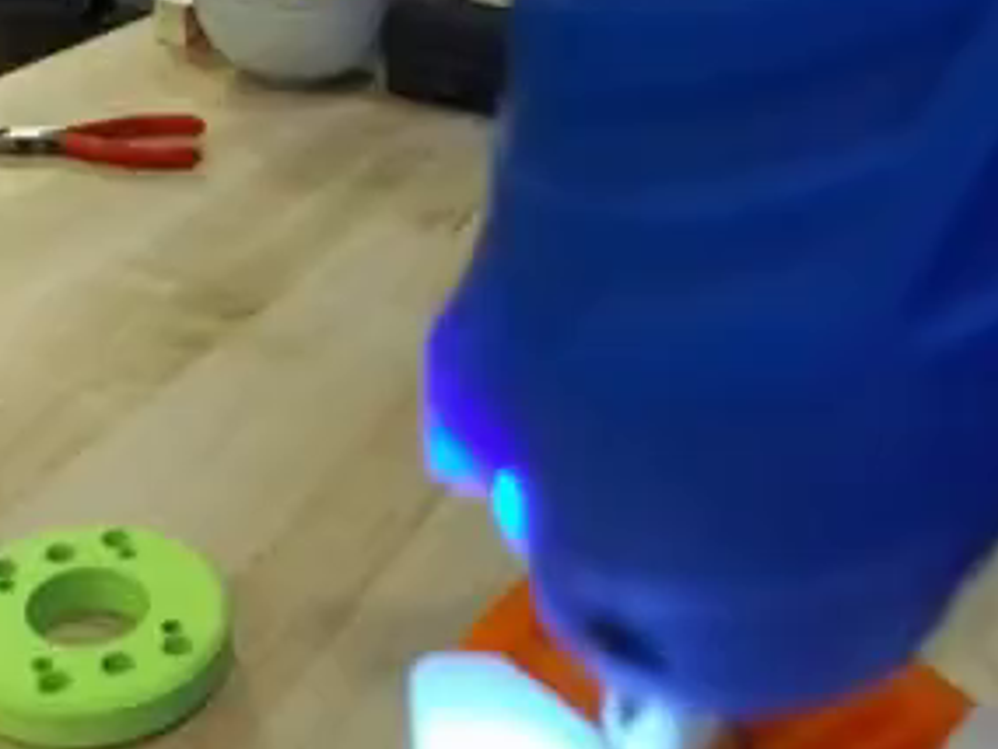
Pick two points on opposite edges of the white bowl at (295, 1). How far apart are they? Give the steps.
True size ≈ 12.7 cm
Opposite edges: (194, 7), (386, 7)
Size in pixels = 386 - 194 = 192 px
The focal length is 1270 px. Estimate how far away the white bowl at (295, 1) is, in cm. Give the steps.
Depth = focal length × true size / size in pixels = 1270 × 12.7 / 192 = 84.0 cm
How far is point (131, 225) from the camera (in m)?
0.677
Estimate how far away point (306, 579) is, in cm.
44.5
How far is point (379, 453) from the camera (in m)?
0.512
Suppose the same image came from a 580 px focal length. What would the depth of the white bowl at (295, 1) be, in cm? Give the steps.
Depth = focal length × true size / size in pixels = 580 × 12.7 / 192 = 38.4 cm
